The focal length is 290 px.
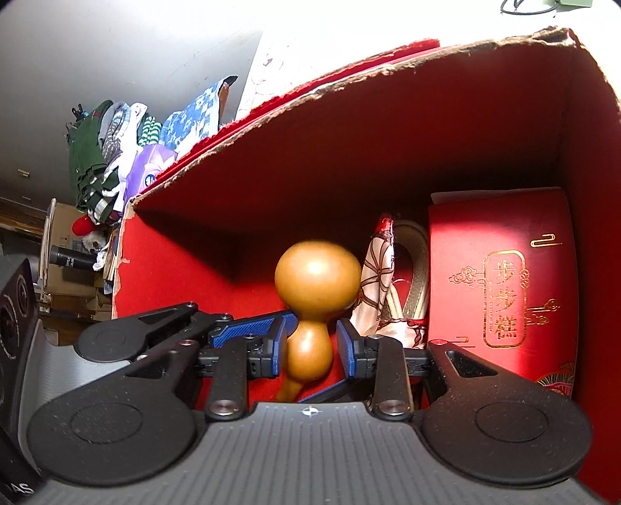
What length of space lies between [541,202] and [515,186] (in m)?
0.022

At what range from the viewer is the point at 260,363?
92 millimetres

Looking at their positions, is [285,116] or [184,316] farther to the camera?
[184,316]

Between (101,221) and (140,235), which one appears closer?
(140,235)

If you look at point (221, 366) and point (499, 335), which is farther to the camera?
point (499, 335)

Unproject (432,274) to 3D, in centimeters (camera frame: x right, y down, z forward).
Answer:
(6.2, 1.2, 14.0)

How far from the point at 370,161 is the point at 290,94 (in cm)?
5.3

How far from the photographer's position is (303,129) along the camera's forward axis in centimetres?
12.0

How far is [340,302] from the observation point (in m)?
0.174

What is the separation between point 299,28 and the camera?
0.363 meters

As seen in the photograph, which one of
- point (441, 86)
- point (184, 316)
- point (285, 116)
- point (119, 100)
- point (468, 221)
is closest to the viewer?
point (441, 86)

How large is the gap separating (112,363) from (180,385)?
0.075 metres

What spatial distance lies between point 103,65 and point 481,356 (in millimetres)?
868

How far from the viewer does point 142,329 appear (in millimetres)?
134

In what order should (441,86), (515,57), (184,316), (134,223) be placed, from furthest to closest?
(134,223) > (184,316) > (441,86) > (515,57)

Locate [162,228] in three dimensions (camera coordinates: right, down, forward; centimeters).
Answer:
(-13.2, -2.0, 23.1)

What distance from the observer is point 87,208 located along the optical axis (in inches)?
22.87

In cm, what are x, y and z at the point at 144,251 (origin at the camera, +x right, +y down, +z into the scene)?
(-14.2, 0.1, 21.5)

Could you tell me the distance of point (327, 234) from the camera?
0.231 meters

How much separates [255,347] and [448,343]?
6.8cm

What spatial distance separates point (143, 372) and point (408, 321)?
4.98 inches

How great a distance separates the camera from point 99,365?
3.93 inches

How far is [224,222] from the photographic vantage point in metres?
0.245
